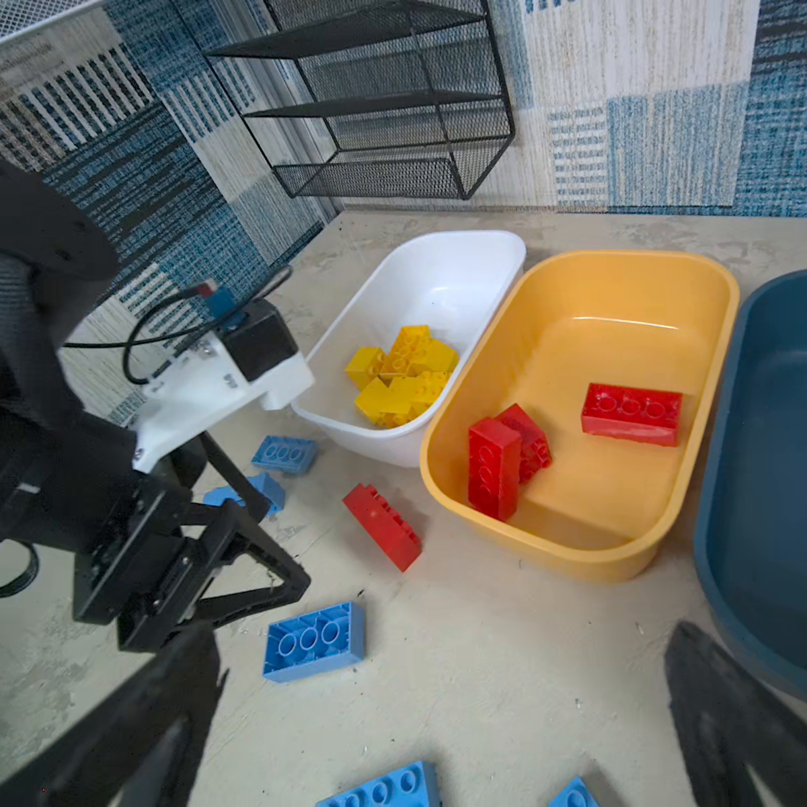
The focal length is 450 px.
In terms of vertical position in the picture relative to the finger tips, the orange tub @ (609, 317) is further up.
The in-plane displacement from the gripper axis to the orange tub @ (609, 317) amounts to 0.148 metres right and 0.033 metres down.
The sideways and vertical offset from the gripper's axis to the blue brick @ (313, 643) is 0.087 metres left and 0.180 metres down.
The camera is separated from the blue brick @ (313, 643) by 0.300 metres.
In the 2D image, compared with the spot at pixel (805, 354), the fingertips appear lower.
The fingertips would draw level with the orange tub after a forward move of 0.339 metres.
